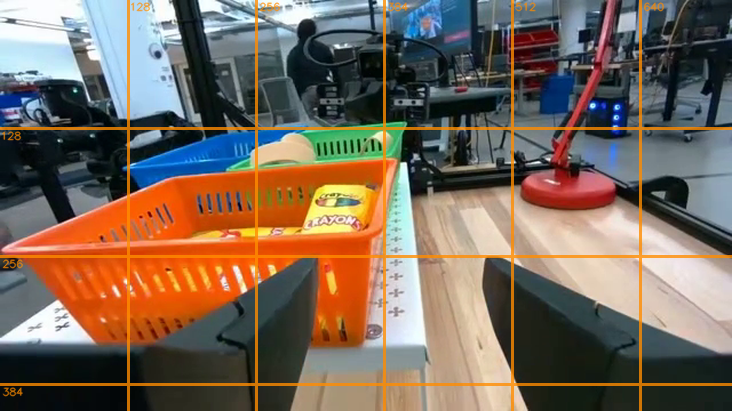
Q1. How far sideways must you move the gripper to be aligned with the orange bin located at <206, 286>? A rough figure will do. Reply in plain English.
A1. Something like 7 centimeters left.

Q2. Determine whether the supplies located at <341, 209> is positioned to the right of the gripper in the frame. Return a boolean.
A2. false

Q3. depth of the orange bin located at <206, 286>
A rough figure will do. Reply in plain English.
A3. Its depth is about 15 centimeters.

